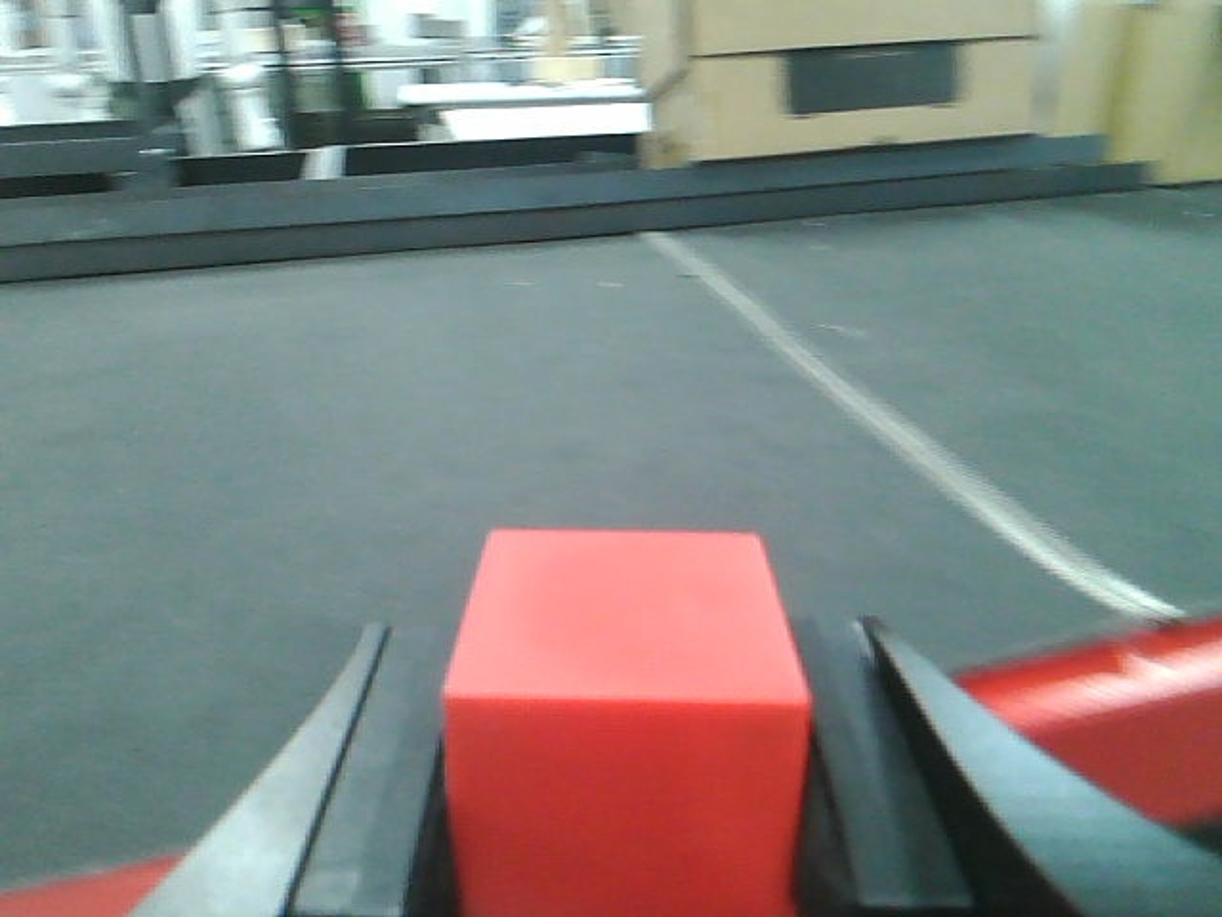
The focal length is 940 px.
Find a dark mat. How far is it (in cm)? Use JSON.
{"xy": [382, 419], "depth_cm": 75.6}
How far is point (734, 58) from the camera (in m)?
1.339
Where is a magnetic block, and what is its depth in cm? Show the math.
Location: (623, 707)
Endpoints: (445, 723), (810, 723)
Size in pixels = 810 - 445 = 365 px
Actual size ≈ 3.4 cm
Distance from the camera = focal length · actual size / size in pixels = 940 · 3.4 / 365 = 8.8 cm
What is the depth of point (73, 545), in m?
0.592
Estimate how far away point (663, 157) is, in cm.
156.9
